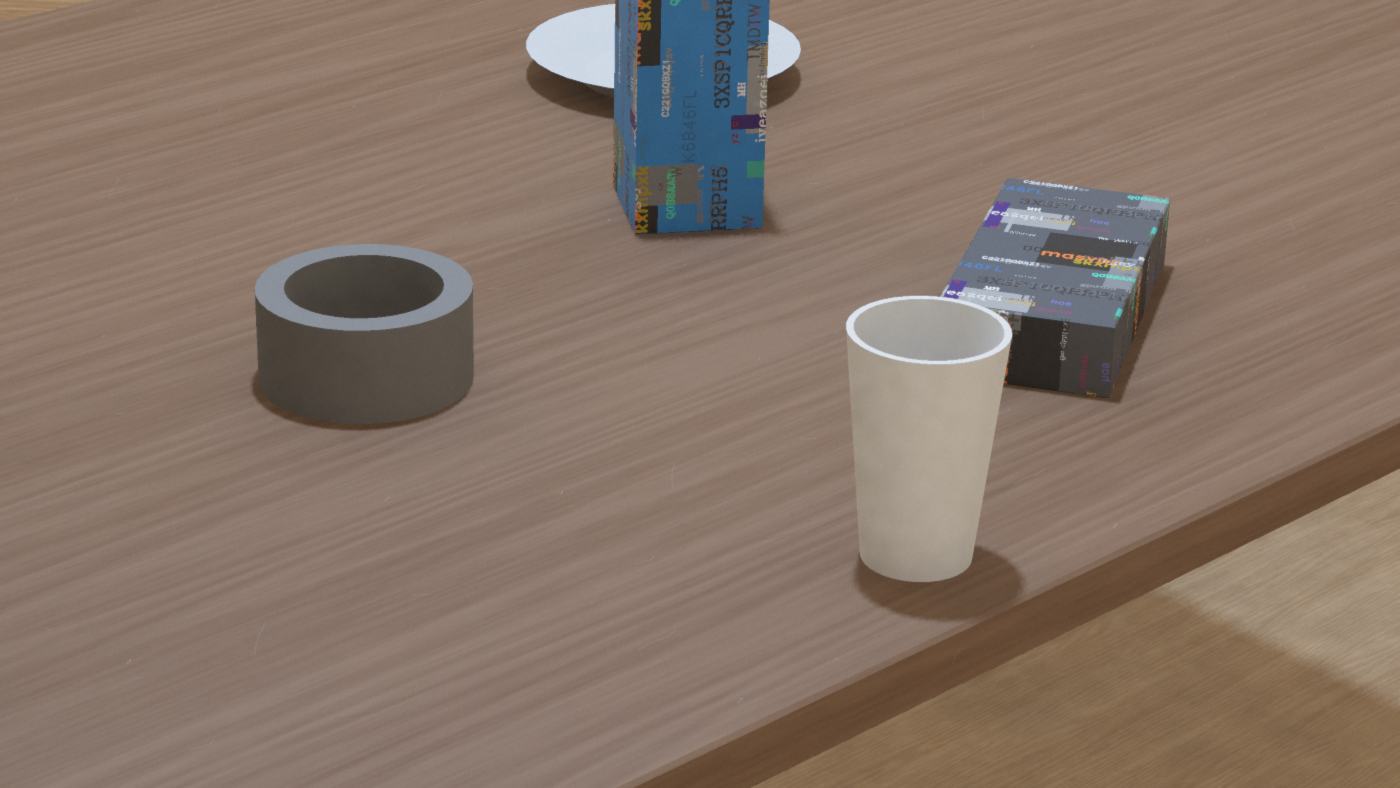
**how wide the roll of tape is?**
0.3 ft, roughly.

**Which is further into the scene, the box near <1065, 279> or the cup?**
The box.

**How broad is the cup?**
I'd estimate 0.2 ft.

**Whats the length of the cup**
0.4 ft.

